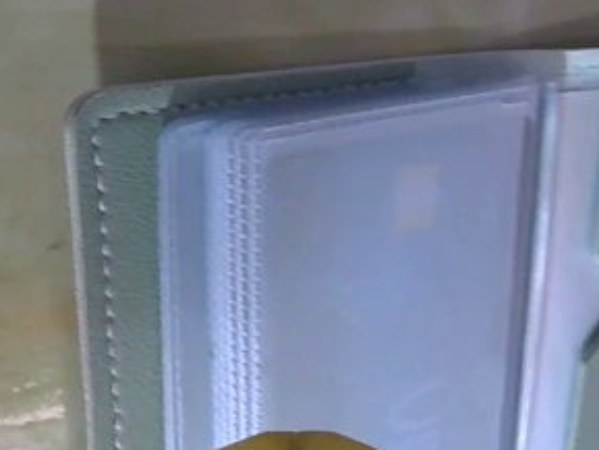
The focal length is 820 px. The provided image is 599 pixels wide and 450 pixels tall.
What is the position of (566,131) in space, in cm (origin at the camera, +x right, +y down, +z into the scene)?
(4.8, -1.7, 14.7)

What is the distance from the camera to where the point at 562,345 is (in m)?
0.163

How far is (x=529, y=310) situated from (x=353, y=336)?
0.145ft

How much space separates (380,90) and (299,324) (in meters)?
0.038

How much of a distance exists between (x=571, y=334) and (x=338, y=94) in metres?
0.075

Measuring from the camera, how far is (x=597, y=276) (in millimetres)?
163

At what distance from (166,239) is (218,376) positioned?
22 millimetres

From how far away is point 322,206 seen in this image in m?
0.117

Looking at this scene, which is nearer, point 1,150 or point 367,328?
point 1,150

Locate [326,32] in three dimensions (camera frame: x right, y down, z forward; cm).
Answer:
(0.4, -3.0, 12.4)

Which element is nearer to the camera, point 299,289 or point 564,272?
point 299,289

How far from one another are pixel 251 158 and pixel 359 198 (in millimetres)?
19

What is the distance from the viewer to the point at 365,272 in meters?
0.125

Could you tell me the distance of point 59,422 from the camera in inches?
4.71

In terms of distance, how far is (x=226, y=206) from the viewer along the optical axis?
0.360 feet

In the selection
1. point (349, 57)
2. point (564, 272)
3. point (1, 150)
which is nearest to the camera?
point (1, 150)

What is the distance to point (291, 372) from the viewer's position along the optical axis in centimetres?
12.3

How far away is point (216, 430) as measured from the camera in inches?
4.77

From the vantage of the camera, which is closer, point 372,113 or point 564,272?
point 372,113

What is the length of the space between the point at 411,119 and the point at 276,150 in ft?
0.077

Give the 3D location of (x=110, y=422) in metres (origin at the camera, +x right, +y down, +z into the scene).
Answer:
(-0.027, 0.028, 0.117)

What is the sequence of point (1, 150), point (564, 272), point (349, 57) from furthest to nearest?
point (564, 272) > point (349, 57) > point (1, 150)

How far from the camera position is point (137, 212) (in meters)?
0.108
